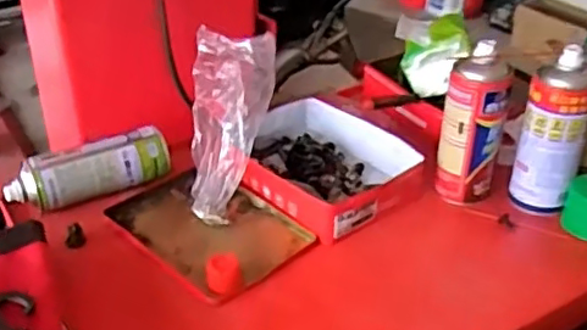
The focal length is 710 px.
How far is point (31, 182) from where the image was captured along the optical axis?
0.794m

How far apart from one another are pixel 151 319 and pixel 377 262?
0.809 ft

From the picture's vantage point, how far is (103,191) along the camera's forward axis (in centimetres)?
81.3

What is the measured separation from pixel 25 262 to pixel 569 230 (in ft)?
1.868

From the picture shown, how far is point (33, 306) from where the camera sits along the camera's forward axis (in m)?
0.576

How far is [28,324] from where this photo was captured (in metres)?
0.564

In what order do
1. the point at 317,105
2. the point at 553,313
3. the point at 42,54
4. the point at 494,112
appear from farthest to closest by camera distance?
1. the point at 42,54
2. the point at 317,105
3. the point at 494,112
4. the point at 553,313

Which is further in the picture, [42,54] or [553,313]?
[42,54]

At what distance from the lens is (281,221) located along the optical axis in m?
0.786

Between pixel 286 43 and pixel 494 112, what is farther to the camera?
pixel 286 43

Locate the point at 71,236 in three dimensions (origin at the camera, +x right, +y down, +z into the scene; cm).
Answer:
(-24.1, 7.8, 75.3)

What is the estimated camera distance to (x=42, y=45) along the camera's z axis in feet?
3.415

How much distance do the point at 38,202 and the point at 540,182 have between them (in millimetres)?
562

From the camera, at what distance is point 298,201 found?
0.784 metres

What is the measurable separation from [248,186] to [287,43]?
332 mm

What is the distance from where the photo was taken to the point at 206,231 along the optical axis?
775 mm

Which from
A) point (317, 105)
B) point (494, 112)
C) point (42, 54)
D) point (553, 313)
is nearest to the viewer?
point (553, 313)

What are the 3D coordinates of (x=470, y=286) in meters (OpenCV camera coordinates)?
(0.179, 0.124, 0.726)

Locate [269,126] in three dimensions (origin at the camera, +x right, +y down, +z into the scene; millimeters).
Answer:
(-32, -51, 930)

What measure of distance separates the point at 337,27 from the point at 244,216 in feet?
1.391

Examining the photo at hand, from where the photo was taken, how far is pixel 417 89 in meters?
0.972

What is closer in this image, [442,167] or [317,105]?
[442,167]

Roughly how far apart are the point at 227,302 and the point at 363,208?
0.189 metres
